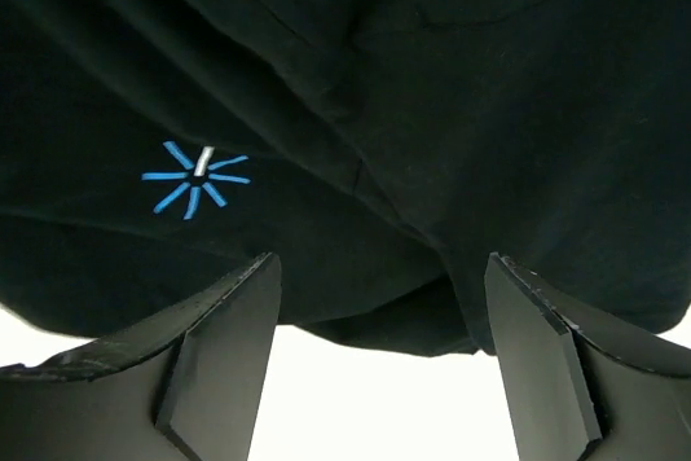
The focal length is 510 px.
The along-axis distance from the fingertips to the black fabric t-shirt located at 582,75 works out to 70 millimeters.
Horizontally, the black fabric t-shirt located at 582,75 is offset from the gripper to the right.
